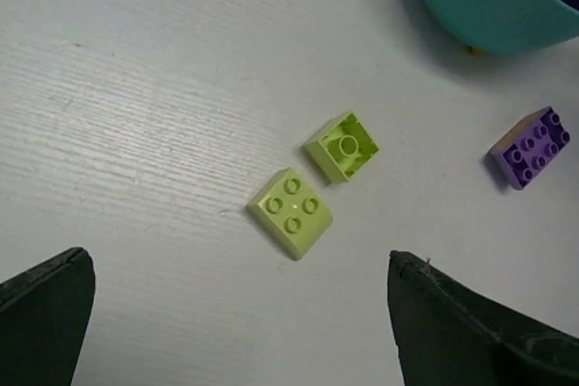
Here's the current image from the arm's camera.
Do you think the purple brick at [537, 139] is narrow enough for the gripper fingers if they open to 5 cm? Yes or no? Yes
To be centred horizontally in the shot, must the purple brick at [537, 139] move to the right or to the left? Left
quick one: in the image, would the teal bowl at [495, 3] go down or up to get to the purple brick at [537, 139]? Down
